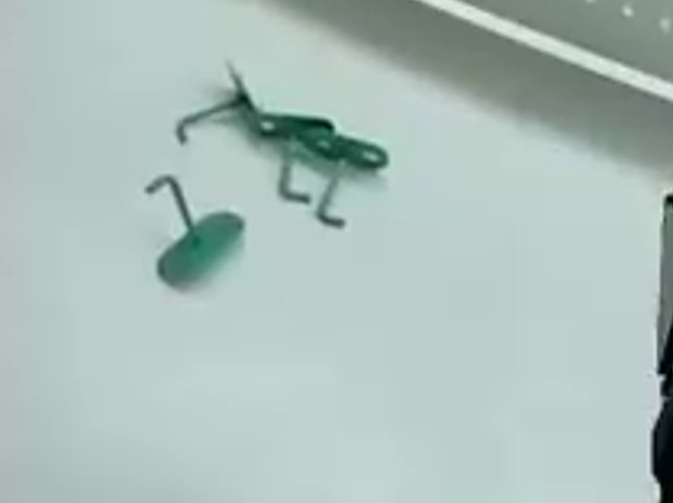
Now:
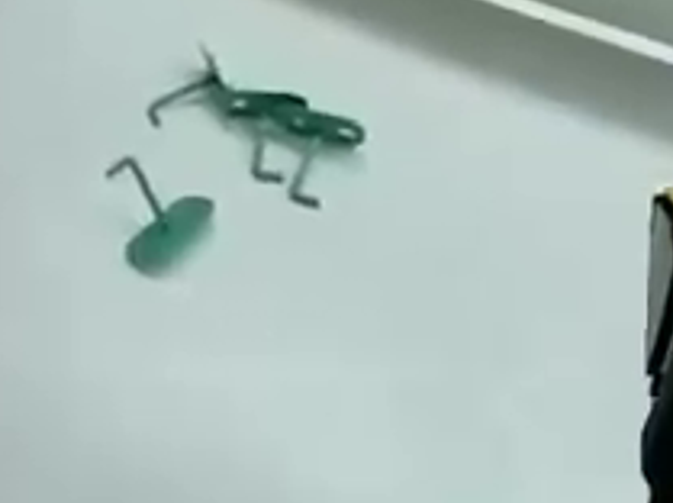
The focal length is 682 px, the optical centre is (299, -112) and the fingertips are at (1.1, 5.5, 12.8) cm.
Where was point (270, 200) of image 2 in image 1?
[297, 219]
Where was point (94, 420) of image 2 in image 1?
[124, 431]
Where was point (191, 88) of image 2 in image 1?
[220, 108]
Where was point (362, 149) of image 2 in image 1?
[384, 174]
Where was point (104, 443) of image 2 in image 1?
[134, 453]
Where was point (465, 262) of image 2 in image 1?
[481, 287]
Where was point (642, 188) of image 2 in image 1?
[650, 205]
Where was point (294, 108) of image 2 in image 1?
[321, 131]
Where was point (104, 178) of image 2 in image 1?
[144, 194]
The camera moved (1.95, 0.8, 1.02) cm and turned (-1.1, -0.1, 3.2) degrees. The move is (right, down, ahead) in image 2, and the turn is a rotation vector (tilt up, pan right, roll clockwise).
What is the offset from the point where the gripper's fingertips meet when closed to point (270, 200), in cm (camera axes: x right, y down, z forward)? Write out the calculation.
Match in image 1: (297, 219)
Lens distortion: too large to triangulate
Depth by eye ≈ 27.8 cm
Right of the camera ≈ -1.3 cm
Down from the camera ≈ 13.7 cm
Offset = (right, down, depth) − fingertips = (-1.3, 13.7, 27.8) − (1.1, 5.5, 12.8) = (-2.4, 8.2, 15.0) cm
If I closed now, would that point be between the fingertips? no
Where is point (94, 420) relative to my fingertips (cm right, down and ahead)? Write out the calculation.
Match in image 1: (124, 431)
Lens distortion: too large to triangulate
Depth by eye ≈ 17.5 cm
Right of the camera ≈ -7.1 cm
Down from the camera ≈ 18.5 cm
Offset = (right, down, depth) − fingertips = (-7.1, 18.5, 17.5) − (1.1, 5.5, 12.8) = (-8.2, 13.0, 4.7) cm
If I closed now, would that point be between the fingertips? no
